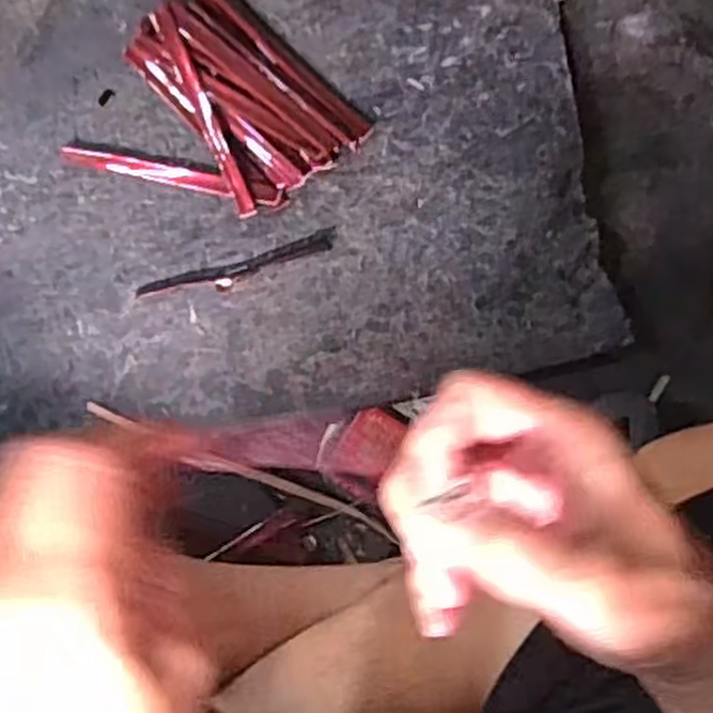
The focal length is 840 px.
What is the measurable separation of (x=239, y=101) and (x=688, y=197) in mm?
321

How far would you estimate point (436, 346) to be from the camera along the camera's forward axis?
555mm

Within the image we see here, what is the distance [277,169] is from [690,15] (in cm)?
32.1

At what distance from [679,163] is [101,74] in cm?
40.5

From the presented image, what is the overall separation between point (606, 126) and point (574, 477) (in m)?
0.402

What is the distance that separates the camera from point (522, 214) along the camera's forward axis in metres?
0.564

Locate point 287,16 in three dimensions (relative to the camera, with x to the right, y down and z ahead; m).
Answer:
(-0.047, -0.227, 0.568)

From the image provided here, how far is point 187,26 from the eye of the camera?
0.539m

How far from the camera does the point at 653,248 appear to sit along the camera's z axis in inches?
23.71

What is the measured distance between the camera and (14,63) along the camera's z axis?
55.5 cm

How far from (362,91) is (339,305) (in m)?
0.144

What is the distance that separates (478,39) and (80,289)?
0.311 m

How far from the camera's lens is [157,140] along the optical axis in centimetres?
55.8

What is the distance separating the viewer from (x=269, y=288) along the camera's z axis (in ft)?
1.807

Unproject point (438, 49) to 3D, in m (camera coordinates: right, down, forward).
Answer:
(0.054, -0.204, 0.568)

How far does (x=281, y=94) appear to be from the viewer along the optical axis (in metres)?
0.551

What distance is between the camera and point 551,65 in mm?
566

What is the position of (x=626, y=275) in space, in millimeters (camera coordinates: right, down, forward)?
(192, -57, 603)
